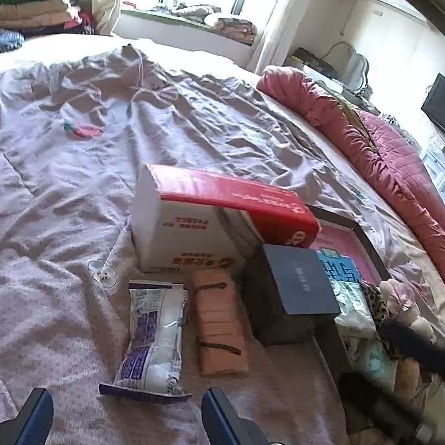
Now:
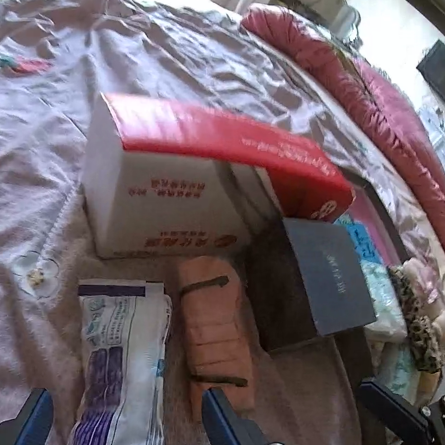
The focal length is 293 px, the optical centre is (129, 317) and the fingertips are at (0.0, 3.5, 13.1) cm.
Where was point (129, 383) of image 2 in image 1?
[160, 329]
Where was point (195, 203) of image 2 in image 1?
[203, 233]
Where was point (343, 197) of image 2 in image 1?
[309, 229]
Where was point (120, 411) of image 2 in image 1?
[155, 344]
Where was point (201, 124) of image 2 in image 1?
[207, 184]
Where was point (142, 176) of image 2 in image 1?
[171, 215]
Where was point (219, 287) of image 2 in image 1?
[220, 289]
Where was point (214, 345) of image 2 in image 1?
[216, 324]
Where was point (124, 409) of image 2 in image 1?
[157, 342]
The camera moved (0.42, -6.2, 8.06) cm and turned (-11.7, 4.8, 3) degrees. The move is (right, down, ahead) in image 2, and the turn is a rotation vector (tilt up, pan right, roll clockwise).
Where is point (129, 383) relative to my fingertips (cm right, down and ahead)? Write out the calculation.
Same point in image 1: (160, 329)
Lens distortion: small
With the camera's turn undone = (160, 329) rotated by (11.7, -4.8, -3) degrees = (135, 268)
Disparity in y = 268 - 383 = -115 px
Pixels from centre = 268 - 317 = -49 px
Depth = (focal length * move down - pixels from centre * move ahead) / disparity = (293 * (-6.2) - (-49) * 8.06) / (-115) = (-1816.6 - (-394.94)) / (-115) = -1421.66 / (-115) = 12.4 cm
Right of the camera = (x - centre x) * depth / focal length = (129 - 129) * 12.4 / 293 = 0.0 cm
Down from the camera = (y - centre y) * depth / focal length = (383 - 317) * 12.4 / 293 = 2.8 cm
From the fingertips = (right, down, depth) - fingertips = (0.0, 2.8, 12.4) - (0.0, 3.5, 13.1) = (0.0, -0.7, -0.7) cm
Would closing now pinch that exact spot? yes
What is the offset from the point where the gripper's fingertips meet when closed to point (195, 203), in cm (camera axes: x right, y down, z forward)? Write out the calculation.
Same point in image 1: (203, 233)
Lens distortion: large, but it mostly cancels out here
With the camera's turn undone = (203, 233) rotated by (11.7, -4.8, -3) degrees = (176, 162)
Disparity in y = 162 - 203 = -41 px
Pixels from centre = 162 - 317 = -155 px
Depth = (focal length * move down - pixels from centre * move ahead) / disparity = (293 * (-6.2) - (-155) * 8.06) / (-41) = (-1816.6 - (-1249.3)) / (-41) = -567.3 / (-41) = 13.8 cm
Right of the camera ~ 3.3 cm
Down from the camera ~ -5.8 cm
From the fingertips = (right, down, depth) - fingertips = (3.3, -5.8, 13.8) - (0.0, 3.5, 13.1) = (3.3, -9.3, 0.7) cm
Would closing now pinch that exact spot? no
